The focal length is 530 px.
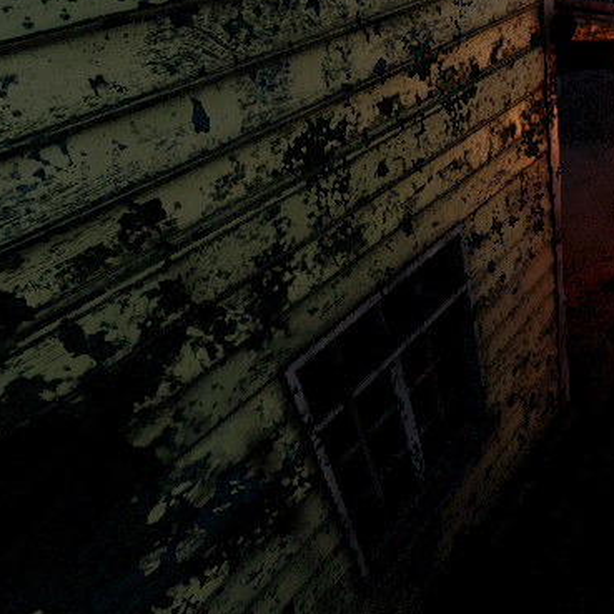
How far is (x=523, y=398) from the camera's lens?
13.1ft

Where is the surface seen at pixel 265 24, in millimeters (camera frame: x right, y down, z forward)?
(-137, -958, 1875)

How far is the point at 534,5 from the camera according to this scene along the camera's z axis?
314 cm

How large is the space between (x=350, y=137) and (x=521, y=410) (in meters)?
2.76

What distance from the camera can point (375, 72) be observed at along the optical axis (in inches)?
89.7

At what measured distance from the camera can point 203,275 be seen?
1.84 m

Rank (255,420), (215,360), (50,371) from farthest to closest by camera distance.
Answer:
1. (255,420)
2. (215,360)
3. (50,371)

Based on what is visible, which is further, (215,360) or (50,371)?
(215,360)

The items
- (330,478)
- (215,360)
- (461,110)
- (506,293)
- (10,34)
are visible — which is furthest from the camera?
(506,293)

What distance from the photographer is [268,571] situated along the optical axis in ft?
7.52

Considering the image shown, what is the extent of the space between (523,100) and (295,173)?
6.37 ft

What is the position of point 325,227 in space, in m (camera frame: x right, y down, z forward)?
(0.08, -0.33, 2.23)

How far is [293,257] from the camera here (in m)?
2.13

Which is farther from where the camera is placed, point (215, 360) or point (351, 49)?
point (351, 49)

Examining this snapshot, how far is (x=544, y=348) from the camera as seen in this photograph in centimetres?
411

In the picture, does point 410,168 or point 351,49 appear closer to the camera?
point 351,49

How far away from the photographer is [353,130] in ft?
7.43

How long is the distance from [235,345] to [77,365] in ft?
1.86

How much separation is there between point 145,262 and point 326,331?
0.87m

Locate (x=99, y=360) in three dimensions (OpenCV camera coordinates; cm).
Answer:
(-62, 16, 163)

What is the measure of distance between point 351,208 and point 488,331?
1.56 m

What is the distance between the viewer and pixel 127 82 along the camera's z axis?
62.1 inches

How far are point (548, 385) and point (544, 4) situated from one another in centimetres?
275
